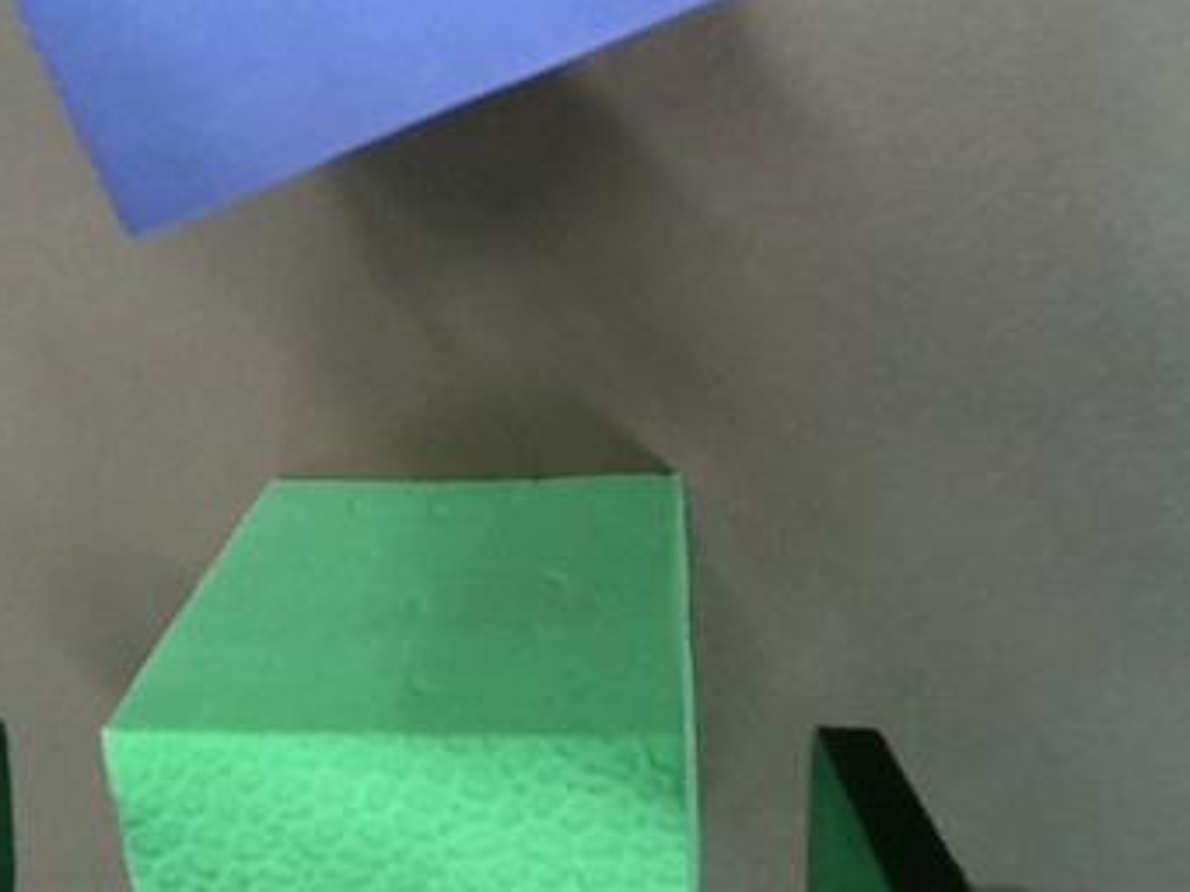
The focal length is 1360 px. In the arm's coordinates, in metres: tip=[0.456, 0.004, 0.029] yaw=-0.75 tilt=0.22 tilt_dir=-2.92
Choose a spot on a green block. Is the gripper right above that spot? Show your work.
Green block: pixel (400, 746)
Going straight down, the gripper lands at: (409, 803)
Gap right in the image ≈ 0.004 m
Gap up in the image ≈ 0.025 m
Image right, in the arm's axes = (cos(yaw), sin(yaw)) = (cos(-0.75), sin(-0.75)) = (0.732, -0.682)
Image up, in the arm's axes = (-sin(yaw), cos(yaw)) = (0.682, 0.732)
Move = gap right * image right + gap up * image up = 0.004 * (0.732, -0.682) + 0.025 * (0.682, 0.732) = (0.020, 0.016) m
Target = tip + move = (0.456, 0.004) + (0.020, 0.016) = (0.476, 0.020) m
Length of the move = sqrt(0.020^2 + 0.016^2) = 0.026 m
Lined up (within 0.02 m)? 0.026 >= 0.02, so no
